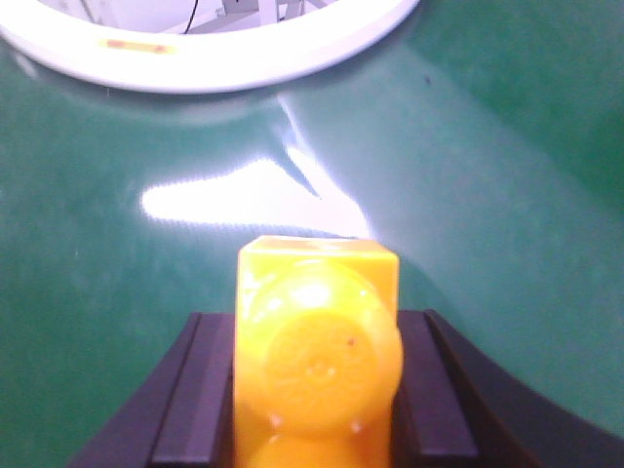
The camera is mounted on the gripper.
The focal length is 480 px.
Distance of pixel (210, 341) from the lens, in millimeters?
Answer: 98 millimeters
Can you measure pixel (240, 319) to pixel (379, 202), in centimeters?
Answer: 34.1 centimeters
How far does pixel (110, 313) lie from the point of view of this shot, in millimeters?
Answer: 367 millimeters
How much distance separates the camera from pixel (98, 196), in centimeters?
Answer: 42.3 centimeters
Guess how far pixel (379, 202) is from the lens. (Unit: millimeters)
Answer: 423 millimeters
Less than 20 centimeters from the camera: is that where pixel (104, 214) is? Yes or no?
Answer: no
